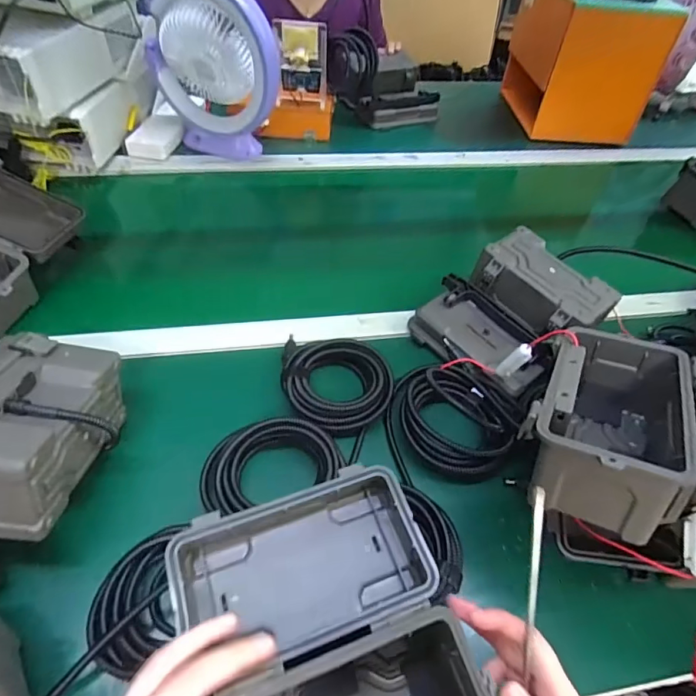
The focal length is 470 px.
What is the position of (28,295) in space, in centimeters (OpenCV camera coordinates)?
(-40.1, -6.6, 58.9)

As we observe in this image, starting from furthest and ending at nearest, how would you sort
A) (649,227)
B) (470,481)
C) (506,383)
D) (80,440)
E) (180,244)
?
(180,244), (649,227), (506,383), (470,481), (80,440)

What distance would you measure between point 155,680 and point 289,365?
1.063ft

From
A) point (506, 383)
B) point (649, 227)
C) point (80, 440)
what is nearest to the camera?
point (80, 440)

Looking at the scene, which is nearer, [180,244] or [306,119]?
[306,119]

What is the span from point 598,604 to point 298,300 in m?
0.969

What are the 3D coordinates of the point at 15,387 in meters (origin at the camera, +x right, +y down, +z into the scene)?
(-0.277, 0.033, 0.390)

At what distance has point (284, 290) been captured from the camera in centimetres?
122.9

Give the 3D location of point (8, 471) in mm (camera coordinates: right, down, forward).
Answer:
(-240, 87, 329)

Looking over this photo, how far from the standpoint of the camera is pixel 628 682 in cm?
38.5

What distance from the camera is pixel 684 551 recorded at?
34.5cm

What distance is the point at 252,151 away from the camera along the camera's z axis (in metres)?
0.884

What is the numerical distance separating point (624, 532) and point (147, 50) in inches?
38.73

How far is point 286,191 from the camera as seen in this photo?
1.124m

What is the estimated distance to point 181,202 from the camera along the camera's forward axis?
1.016 m

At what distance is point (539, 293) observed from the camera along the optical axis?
1.852 ft

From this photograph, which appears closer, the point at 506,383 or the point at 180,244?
the point at 506,383

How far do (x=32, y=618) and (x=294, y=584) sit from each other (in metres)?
0.239

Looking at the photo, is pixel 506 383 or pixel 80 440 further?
pixel 506 383

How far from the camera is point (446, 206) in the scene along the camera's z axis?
1163mm

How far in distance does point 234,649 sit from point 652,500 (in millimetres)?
292

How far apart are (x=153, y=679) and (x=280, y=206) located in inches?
40.02

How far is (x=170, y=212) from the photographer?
101.3 cm
